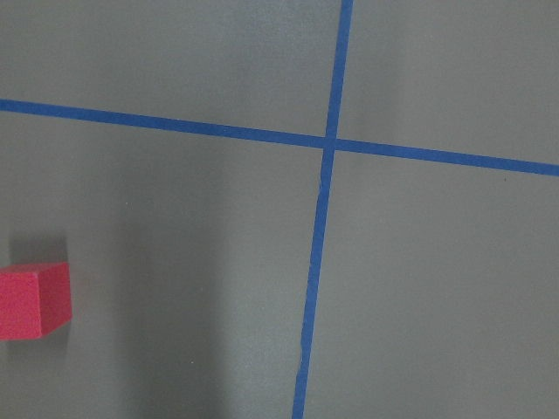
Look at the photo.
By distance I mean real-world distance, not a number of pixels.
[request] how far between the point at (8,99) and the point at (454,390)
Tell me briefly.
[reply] roughly 0.476 meters
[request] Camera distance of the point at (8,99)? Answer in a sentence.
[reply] The depth is 0.347 meters.
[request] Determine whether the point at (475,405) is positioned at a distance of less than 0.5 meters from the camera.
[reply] yep
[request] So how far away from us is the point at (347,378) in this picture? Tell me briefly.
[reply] Approximately 0.368 meters.
